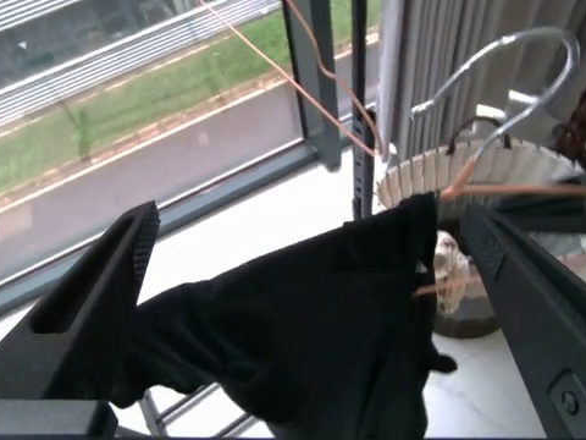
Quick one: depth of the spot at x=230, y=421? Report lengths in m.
~1.11 m.
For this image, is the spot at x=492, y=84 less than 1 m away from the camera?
No.
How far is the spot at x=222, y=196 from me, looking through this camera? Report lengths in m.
~1.54 m.
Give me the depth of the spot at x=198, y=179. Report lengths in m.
~1.54 m.
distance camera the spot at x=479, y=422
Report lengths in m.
~1.05 m.
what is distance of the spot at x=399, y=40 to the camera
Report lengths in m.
~1.22 m.
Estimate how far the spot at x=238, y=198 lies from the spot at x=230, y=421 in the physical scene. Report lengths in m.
~0.81 m.
